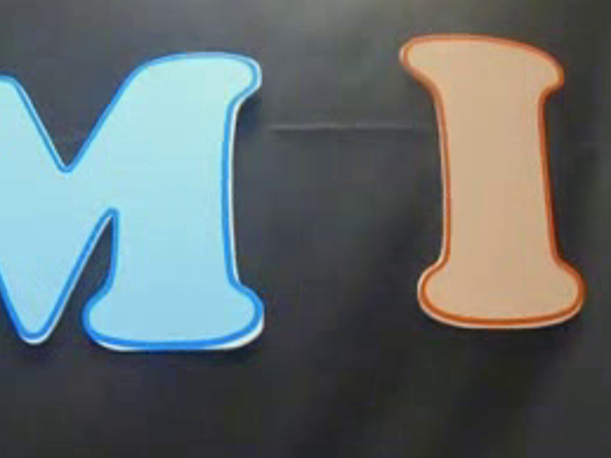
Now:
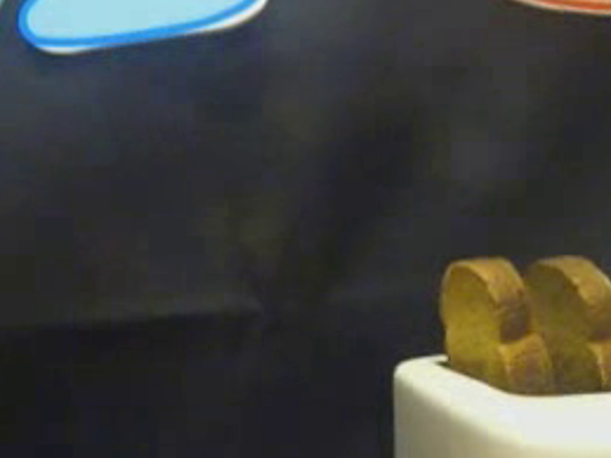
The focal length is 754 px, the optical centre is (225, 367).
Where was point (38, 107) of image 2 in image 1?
[94, 385]
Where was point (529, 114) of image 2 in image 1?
[441, 408]
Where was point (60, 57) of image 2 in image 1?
[112, 352]
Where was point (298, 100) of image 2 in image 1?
[278, 395]
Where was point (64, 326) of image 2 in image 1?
out of view
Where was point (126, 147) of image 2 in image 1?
[155, 419]
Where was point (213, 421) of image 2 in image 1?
out of view
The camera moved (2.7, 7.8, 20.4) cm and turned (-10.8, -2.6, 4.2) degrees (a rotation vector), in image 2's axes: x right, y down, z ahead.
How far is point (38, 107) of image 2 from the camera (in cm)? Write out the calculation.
In image 1: (94, 385)
Lens distortion: too large to triangulate
Depth ≈ 41.7 cm
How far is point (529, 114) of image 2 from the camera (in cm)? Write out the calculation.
In image 1: (441, 408)
Lens distortion: too large to triangulate
Depth ≈ 39.7 cm
